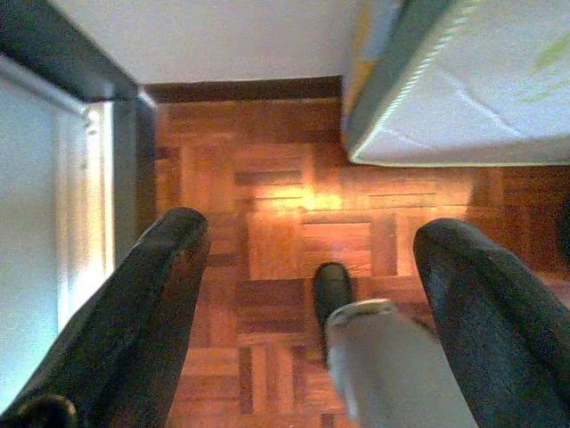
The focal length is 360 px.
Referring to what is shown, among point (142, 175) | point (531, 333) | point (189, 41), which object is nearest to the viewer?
point (531, 333)

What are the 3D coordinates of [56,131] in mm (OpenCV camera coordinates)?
(-342, -121, 534)

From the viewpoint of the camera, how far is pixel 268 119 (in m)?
0.67

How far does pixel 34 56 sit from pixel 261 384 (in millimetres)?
614

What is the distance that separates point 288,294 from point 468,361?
1.987ft

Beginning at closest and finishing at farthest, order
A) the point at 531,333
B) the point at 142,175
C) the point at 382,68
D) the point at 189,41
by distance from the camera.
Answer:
the point at 531,333
the point at 382,68
the point at 189,41
the point at 142,175

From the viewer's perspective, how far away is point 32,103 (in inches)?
19.00

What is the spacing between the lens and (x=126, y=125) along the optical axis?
23.45 inches

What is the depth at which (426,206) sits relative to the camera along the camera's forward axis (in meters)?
0.66

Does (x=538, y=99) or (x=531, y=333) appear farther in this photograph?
(x=538, y=99)

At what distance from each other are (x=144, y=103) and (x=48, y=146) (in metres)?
0.18

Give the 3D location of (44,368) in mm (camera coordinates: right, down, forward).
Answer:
(-37, 24, 55)

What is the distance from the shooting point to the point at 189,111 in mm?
682

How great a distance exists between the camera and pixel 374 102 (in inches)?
13.26

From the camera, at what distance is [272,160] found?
675 mm

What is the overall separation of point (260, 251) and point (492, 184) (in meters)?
0.44

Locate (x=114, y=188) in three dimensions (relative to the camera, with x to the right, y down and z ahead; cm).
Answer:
(-28.2, -4.1, 59.0)

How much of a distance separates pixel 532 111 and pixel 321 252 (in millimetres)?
409

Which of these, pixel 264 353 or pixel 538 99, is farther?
pixel 264 353

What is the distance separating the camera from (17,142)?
45.9 cm

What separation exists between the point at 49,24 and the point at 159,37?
4.60 inches

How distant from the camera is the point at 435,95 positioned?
295 mm

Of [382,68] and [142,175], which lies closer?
[382,68]
